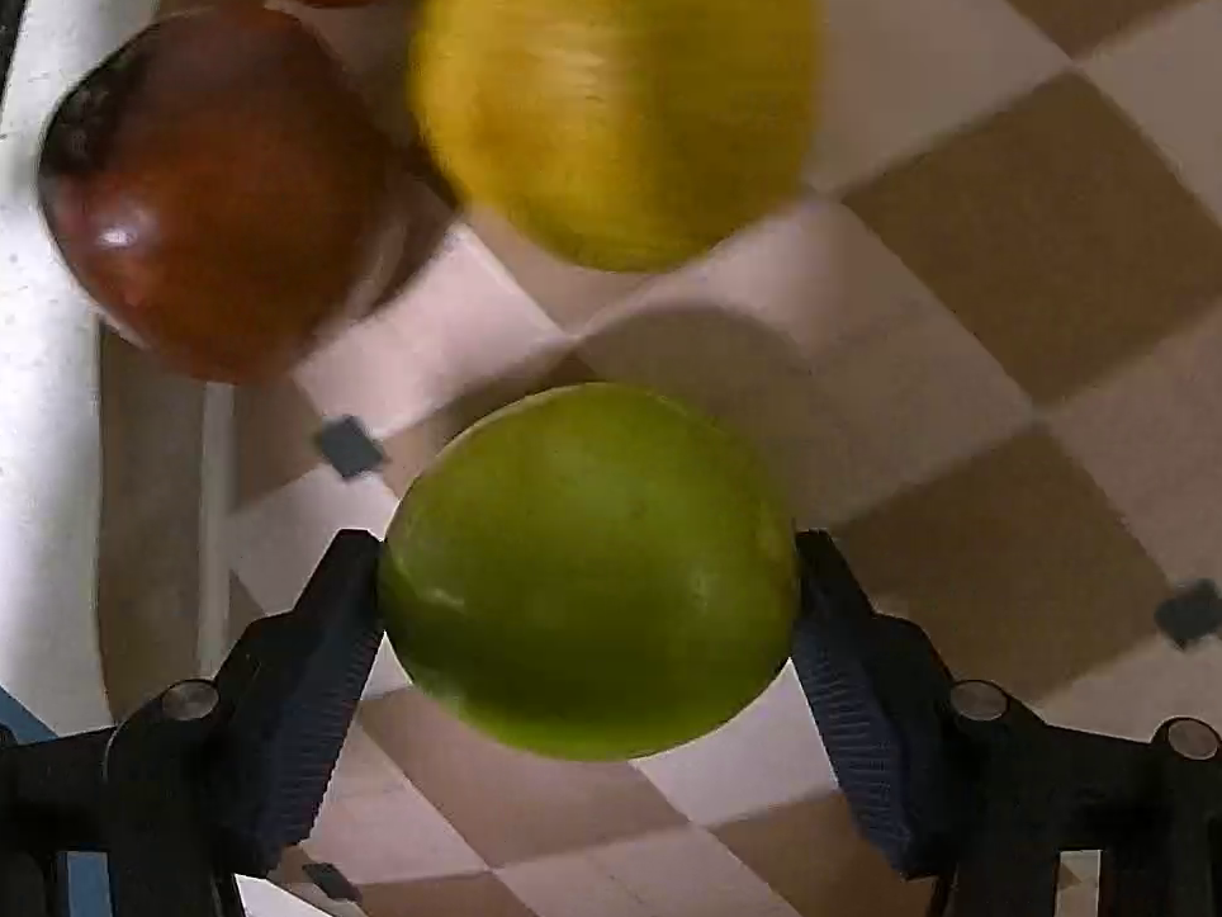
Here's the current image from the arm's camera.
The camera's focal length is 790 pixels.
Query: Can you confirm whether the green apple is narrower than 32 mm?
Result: no
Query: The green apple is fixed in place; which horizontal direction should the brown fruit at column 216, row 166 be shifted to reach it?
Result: right
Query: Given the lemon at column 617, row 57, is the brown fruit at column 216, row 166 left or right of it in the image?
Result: left
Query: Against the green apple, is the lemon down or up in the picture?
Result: up
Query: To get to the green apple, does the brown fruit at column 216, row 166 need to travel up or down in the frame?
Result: down
